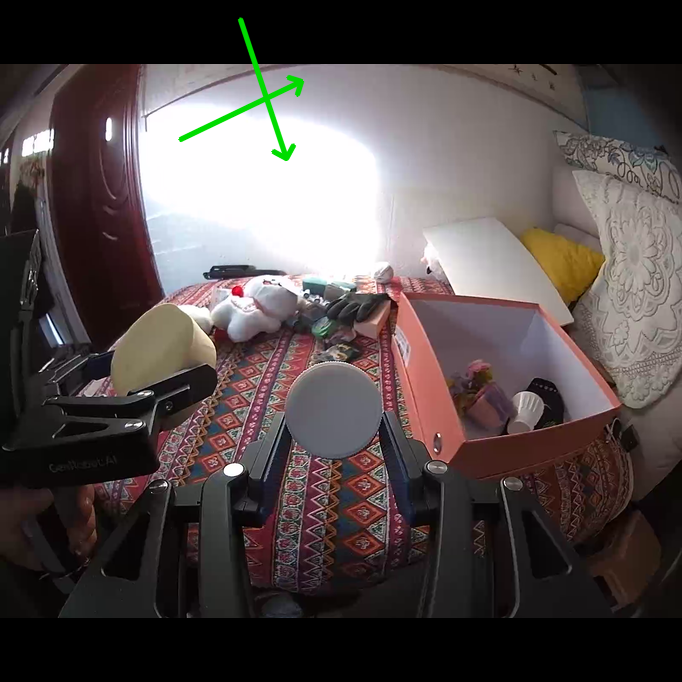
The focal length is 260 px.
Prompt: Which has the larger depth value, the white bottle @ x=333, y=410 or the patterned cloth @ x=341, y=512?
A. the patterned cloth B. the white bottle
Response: A

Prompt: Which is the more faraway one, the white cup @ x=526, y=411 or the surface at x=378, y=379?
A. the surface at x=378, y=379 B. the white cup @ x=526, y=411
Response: A

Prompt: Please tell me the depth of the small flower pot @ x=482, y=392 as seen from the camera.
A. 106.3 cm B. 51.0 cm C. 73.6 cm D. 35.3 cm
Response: D

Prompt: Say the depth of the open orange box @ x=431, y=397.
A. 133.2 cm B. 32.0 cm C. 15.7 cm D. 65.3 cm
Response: B

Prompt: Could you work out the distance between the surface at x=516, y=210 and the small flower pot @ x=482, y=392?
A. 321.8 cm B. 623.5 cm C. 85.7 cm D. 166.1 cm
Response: C

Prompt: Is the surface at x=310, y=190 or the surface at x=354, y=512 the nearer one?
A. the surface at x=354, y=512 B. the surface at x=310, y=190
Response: A

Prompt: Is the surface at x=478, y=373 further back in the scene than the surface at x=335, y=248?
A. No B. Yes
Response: A

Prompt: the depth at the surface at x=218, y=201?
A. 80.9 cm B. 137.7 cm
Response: A

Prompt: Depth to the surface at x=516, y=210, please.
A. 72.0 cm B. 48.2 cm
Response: A

